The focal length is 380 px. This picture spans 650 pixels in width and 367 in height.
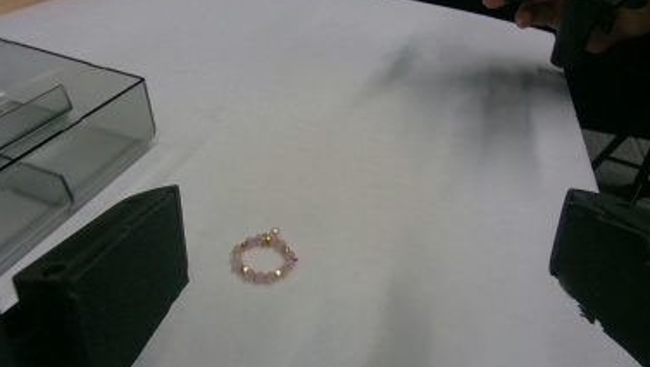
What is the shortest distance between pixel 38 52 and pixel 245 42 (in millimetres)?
169

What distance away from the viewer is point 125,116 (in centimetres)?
19.2

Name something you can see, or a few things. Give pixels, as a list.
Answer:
- bead ring (264,257)

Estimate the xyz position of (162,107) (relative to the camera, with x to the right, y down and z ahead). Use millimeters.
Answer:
(-111, -52, 258)

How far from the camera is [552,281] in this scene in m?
0.183

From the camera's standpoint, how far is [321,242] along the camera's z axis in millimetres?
188

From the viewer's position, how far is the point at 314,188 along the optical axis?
0.706 ft

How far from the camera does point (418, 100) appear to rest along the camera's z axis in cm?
29.7

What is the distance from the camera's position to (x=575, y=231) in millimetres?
76

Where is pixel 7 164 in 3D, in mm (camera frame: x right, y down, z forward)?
(-120, -7, 143)

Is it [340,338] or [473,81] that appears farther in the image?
[473,81]

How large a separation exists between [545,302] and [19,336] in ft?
0.637

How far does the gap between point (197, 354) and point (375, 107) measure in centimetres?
20.6

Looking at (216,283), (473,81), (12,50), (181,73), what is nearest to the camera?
(216,283)

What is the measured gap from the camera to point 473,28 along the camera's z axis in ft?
1.390

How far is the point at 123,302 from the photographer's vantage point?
68 mm

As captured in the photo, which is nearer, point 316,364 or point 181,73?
point 316,364
